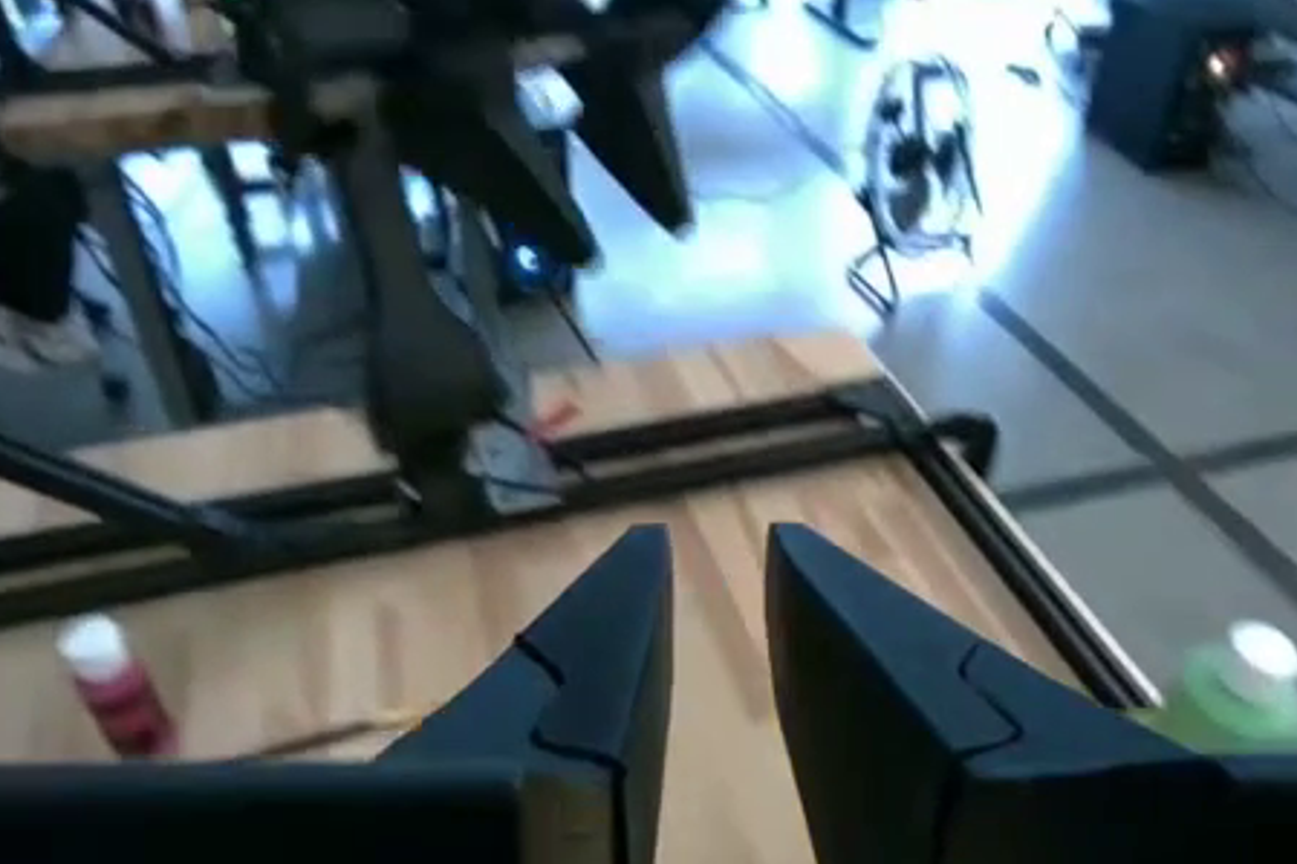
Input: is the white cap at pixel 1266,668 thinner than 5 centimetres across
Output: Yes
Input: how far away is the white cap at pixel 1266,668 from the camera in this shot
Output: 15.5 inches
